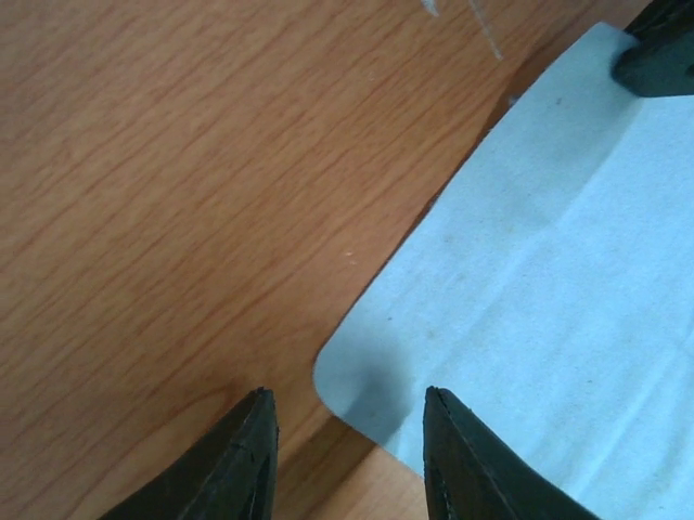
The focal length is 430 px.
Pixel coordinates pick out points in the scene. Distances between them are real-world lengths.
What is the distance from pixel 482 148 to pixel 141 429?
0.342 ft

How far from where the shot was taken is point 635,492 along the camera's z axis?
0.388 feet

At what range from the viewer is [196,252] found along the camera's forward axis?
94 mm

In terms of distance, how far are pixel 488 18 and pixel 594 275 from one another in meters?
0.074

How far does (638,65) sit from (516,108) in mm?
30

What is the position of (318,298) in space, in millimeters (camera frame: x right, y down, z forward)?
(-6, 9, 100)

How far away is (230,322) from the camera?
0.096 meters

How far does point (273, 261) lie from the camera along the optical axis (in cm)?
9.7

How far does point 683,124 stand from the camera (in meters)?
0.120

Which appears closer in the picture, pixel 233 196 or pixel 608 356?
pixel 233 196

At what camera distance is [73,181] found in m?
0.088

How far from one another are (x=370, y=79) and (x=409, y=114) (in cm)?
1.3

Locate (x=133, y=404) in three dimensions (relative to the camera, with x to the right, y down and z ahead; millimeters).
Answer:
(-46, 31, 92)

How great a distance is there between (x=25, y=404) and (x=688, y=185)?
0.579ft

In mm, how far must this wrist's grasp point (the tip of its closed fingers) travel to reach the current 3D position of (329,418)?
8

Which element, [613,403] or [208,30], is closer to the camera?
[208,30]

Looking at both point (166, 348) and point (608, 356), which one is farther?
point (608, 356)

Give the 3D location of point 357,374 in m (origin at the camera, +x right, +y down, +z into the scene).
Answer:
(0.003, 0.027, 0.102)

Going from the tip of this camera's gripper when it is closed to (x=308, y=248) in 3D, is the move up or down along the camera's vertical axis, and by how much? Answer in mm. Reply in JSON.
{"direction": "up", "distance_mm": 38}

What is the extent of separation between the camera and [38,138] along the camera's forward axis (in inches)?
3.43

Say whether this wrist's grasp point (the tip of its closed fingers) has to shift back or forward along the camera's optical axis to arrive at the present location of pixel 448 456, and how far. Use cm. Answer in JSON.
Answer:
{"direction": "back", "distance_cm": 1.9}

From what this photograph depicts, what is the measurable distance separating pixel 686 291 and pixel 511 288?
0.057m

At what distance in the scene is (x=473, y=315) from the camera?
108mm

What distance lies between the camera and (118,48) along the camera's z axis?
0.090 metres

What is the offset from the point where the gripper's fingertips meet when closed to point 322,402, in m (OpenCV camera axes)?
(-0.006, -0.001, 0.005)
